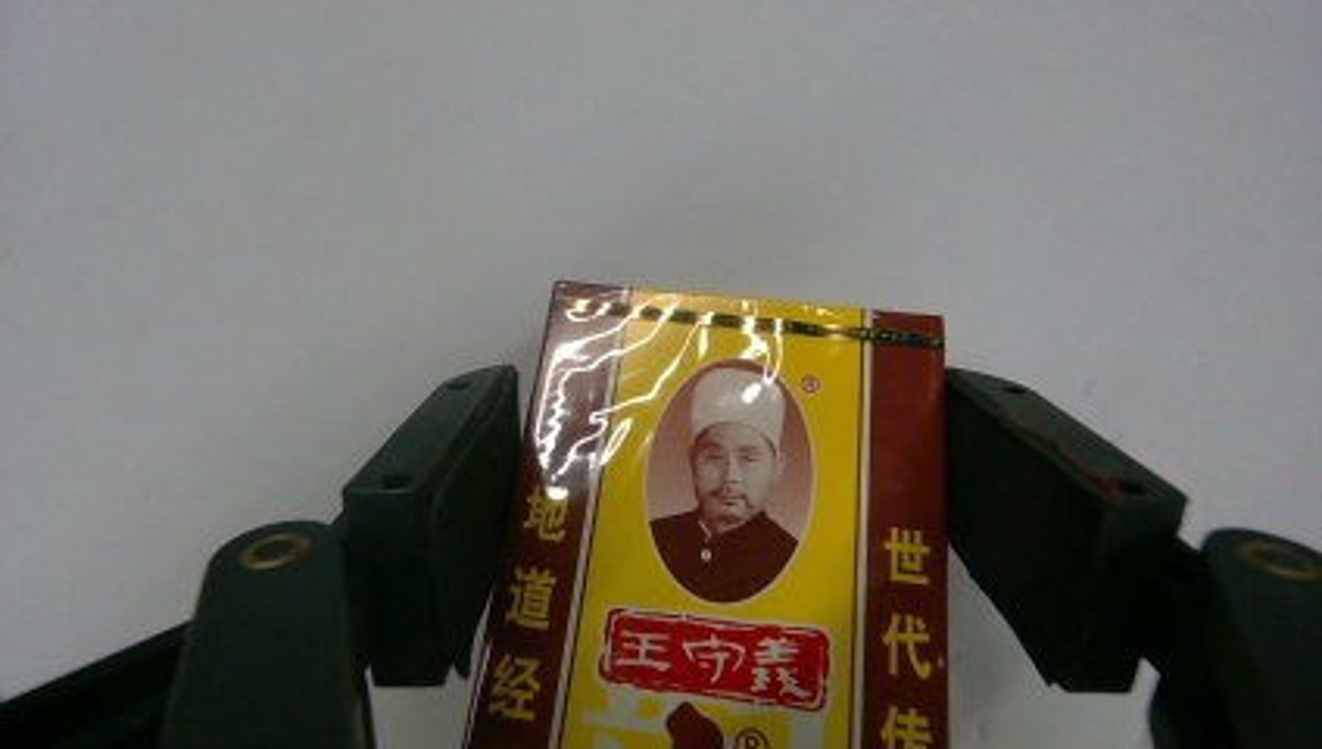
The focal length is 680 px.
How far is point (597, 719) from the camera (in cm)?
8.3
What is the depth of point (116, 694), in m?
0.060
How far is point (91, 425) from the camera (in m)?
0.126
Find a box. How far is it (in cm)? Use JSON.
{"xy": [718, 616], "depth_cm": 8.7}
